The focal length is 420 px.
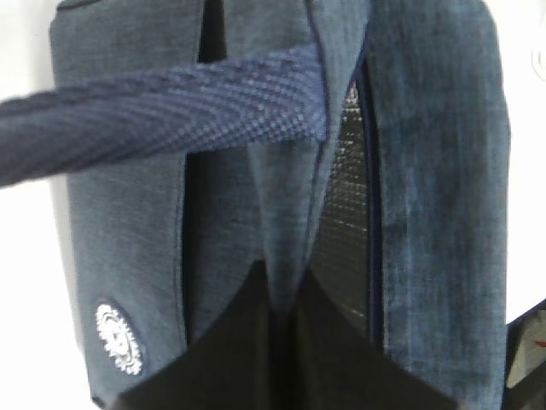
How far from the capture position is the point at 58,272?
29.5cm

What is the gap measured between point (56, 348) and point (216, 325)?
0.902 feet

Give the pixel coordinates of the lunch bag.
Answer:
(444, 213)

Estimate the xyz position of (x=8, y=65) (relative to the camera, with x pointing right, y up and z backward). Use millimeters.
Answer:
(-169, 80, -270)

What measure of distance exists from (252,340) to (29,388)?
29.9 cm

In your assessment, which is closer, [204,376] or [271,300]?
[204,376]

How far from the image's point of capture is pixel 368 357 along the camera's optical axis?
72 mm

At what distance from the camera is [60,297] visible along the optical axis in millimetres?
298

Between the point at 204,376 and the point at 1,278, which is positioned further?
the point at 1,278

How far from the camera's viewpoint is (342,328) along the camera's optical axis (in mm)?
83

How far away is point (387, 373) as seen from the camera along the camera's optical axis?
0.220 ft

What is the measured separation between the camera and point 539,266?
488 mm

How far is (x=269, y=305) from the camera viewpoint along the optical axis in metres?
0.093

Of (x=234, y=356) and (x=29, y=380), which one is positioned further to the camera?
(x=29, y=380)

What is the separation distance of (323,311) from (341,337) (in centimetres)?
1.1

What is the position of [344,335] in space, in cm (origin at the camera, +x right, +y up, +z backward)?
(1.4, -2.7, -8.0)

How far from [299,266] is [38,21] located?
26.2 centimetres

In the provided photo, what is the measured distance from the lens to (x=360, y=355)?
73 mm
